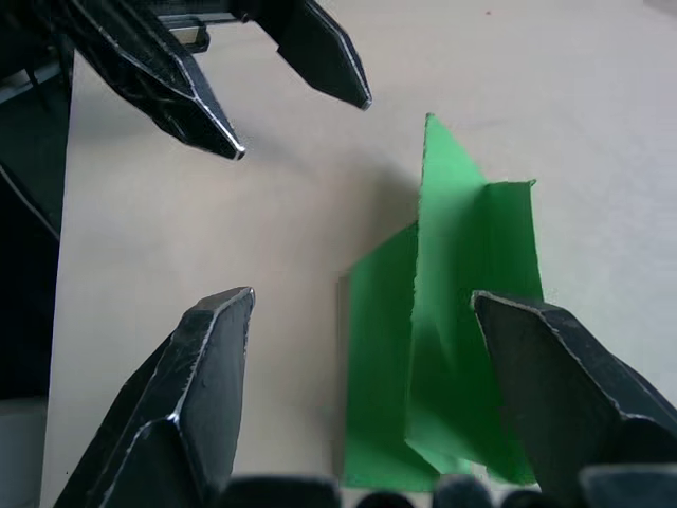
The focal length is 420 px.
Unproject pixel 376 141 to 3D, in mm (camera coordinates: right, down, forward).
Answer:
(19, -56, 212)

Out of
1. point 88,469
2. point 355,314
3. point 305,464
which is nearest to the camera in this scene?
point 88,469

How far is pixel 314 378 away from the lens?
145 millimetres

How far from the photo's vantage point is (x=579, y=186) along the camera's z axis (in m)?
0.179

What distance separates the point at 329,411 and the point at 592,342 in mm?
91

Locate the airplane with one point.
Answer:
(455, 319)

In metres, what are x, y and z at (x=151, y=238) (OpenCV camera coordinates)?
(-0.083, -0.005, 0.184)

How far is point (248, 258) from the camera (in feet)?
0.574

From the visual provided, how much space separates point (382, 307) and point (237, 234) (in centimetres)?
7.2

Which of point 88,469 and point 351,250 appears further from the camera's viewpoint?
point 351,250

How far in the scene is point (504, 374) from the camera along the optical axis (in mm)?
88

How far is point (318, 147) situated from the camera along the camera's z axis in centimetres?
21.3

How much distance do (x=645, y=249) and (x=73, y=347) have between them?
222 millimetres

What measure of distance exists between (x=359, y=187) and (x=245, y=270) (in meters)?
0.066

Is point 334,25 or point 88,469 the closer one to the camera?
point 88,469

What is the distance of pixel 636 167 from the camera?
0.183 metres

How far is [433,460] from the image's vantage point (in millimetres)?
111

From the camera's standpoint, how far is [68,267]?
0.178 meters
